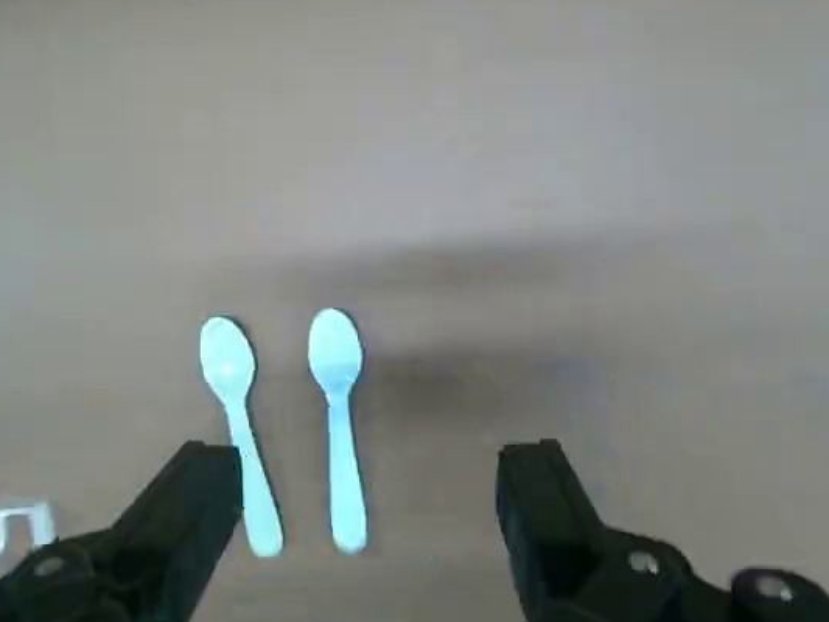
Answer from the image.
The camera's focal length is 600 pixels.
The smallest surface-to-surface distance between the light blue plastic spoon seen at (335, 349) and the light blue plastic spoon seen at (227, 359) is 3.2 centimetres.
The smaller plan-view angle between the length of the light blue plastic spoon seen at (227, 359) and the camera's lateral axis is 82°.
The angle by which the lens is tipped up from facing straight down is 9°.
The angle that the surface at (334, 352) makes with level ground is 2°.
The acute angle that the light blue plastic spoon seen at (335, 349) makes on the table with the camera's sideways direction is 89°.
